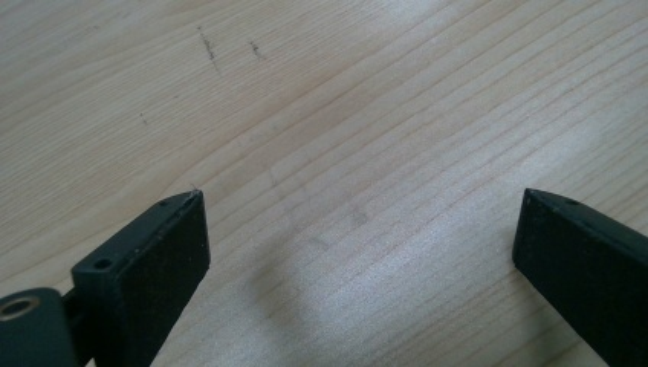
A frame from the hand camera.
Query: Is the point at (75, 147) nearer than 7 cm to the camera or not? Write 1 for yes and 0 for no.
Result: 0
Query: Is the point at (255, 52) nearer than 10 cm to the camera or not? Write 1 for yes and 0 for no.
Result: 0
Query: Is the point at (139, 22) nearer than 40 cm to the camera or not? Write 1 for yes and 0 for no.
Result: 1
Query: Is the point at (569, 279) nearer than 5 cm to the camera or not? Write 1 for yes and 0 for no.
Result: 0
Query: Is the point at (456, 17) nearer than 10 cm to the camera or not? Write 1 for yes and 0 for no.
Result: 0
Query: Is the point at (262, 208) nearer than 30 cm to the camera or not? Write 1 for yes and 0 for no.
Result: 1
